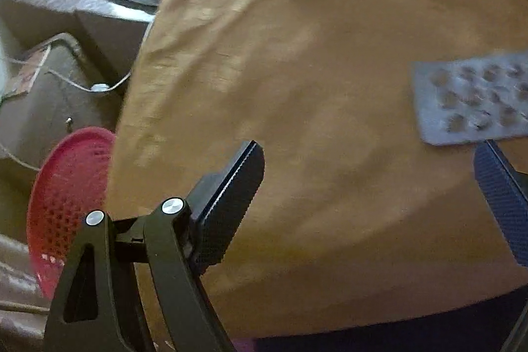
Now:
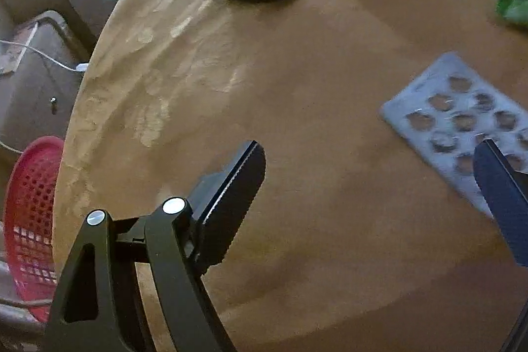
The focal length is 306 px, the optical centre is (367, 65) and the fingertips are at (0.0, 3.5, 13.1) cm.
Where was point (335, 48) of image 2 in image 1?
[379, 8]
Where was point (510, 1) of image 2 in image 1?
out of view
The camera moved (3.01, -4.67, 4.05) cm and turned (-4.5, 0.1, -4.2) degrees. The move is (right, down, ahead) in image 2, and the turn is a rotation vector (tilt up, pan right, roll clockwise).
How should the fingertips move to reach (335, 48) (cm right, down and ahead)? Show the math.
Match in image 1: (379, 8)
Lens distortion: small
Corrected for the turn = (379, 8) rotated by (4.5, -0.1, 4.2) degrees = (384, -16)
Disparity in y = -16 - 48 = -64 px
Pixels from centre = -16 - 65 = -81 px
Depth = (focal length * move down - pixels from centre * move ahead) / disparity = (306 * (-4.67) - (-81) * 4.05) / (-64) = (-1429.02 - (-328.05)) / (-64) = -1100.97 / (-64) = 17.2 cm
Right of the camera = (x - centre x) * depth / focal length = (335 - 367) * 17.2 / 306 = -1.8 cm
Down from the camera = (y - centre y) * depth / focal length = (48 - 65) * 17.2 / 306 = -1.0 cm
From the fingertips = (right, down, depth) - fingertips = (-1.8, -1.0, 17.2) - (0.0, 3.5, 13.1) = (-1.8, -4.5, 4.1) cm
Is that point where the fingertips would close? no
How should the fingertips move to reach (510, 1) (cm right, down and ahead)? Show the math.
Match in image 1: out of view, so can't triangulate
Estimated depth ≈ 18.2 cm
Right of the camera ≈ 9.4 cm
Down from the camera ≈ -4.2 cm
From the fingertips = (right, down, depth) - fingertips = (9.4, -4.2, 18.2) - (0.0, 3.5, 13.1) = (9.4, -7.7, 5.1) cm
Is that point where the fingertips would close? no
